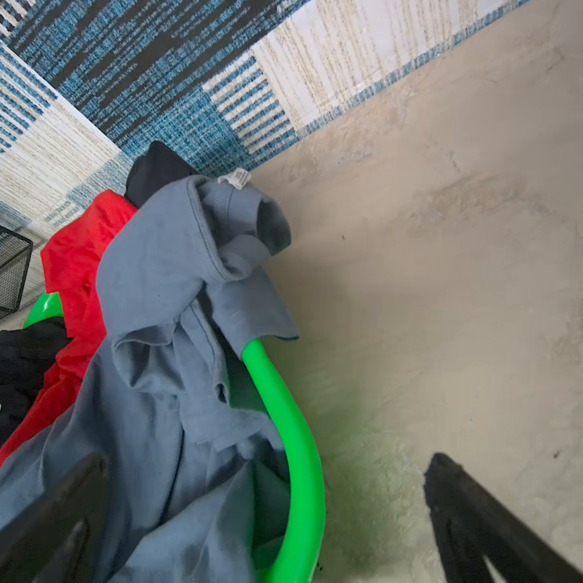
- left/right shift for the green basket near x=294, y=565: right: 1.3 cm
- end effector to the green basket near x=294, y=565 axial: 1.7 cm
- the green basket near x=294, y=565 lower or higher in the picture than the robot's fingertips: lower
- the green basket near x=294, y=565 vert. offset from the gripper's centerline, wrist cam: down: 8.3 cm
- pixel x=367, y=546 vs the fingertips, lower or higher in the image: lower
